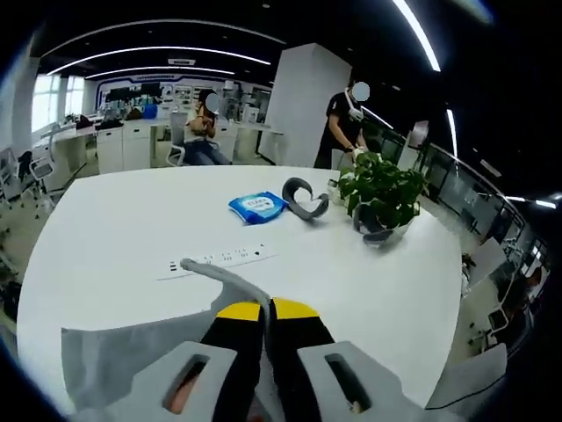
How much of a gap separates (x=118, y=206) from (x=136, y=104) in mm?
5506

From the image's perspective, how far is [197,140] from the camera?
1780 millimetres

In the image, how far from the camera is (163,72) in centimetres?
348.2

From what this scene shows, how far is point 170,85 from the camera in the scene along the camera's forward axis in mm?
3831

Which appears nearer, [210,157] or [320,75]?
[210,157]

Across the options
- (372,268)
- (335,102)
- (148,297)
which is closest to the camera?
(148,297)

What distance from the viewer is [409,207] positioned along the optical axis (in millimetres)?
587

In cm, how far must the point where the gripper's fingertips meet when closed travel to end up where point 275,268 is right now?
30.6

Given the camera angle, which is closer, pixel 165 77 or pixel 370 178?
pixel 370 178

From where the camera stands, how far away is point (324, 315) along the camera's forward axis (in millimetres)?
332

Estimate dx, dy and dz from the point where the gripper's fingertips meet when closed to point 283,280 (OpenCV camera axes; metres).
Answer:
(0.023, 0.097, 0.268)

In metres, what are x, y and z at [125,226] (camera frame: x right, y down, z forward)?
(-0.407, 0.034, 0.389)

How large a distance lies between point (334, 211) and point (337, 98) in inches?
43.18

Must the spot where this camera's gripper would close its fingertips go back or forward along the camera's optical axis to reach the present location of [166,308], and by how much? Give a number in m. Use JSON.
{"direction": "forward", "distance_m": 0.138}

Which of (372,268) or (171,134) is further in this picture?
(171,134)

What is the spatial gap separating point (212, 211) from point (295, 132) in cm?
288.1

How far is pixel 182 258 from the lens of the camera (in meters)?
0.37

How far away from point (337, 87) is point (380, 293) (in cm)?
363.5

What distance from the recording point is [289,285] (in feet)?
1.27

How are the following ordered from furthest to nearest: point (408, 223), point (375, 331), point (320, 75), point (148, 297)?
point (320, 75) > point (408, 223) > point (375, 331) > point (148, 297)

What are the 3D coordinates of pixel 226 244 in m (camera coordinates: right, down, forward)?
(-0.118, 0.077, 0.447)

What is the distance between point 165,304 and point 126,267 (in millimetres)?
133

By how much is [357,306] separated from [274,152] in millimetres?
3327

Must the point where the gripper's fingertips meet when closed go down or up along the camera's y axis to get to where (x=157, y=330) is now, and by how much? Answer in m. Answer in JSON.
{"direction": "down", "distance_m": 0.143}

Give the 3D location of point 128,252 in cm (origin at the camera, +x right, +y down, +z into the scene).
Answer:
(-33.6, 9.0, 32.8)

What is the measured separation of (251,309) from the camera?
0.09 metres

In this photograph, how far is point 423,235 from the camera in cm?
80.7
